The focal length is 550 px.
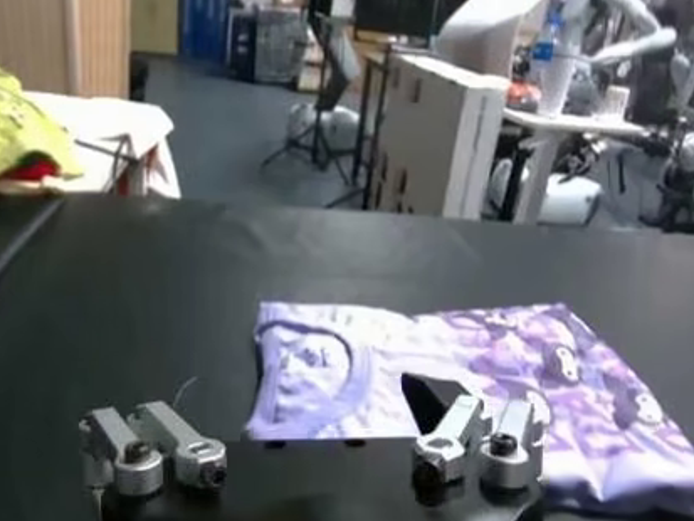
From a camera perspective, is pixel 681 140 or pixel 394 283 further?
pixel 681 140

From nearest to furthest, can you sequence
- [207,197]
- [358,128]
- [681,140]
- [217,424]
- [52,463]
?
[52,463], [217,424], [681,140], [207,197], [358,128]

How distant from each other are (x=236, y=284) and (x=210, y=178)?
8.868 ft

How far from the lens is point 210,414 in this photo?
15.13 inches

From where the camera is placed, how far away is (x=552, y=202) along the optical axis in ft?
10.005

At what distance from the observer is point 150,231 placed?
631 mm

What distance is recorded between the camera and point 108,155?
866 mm

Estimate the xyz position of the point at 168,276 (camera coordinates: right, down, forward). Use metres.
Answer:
(-0.182, 0.016, 0.545)

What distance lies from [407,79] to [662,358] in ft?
4.780

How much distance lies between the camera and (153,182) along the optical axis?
1270 millimetres

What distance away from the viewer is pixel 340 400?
1.211ft

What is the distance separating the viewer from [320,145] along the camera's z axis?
376.7 centimetres

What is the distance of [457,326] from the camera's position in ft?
1.481

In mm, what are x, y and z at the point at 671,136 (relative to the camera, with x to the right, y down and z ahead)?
(989, -380, 1814)

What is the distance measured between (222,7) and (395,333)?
756.2 centimetres

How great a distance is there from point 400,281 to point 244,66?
21.508 feet

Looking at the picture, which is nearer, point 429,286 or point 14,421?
point 14,421

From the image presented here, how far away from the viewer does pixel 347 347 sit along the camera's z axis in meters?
0.417

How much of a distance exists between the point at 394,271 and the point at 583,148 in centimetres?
203.7

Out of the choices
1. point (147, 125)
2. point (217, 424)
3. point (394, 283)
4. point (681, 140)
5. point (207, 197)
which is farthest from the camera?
point (207, 197)

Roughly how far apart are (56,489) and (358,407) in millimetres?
192

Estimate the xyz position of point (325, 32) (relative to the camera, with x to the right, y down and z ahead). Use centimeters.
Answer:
(-14.2, -141.2, 341.7)

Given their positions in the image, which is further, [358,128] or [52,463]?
[358,128]
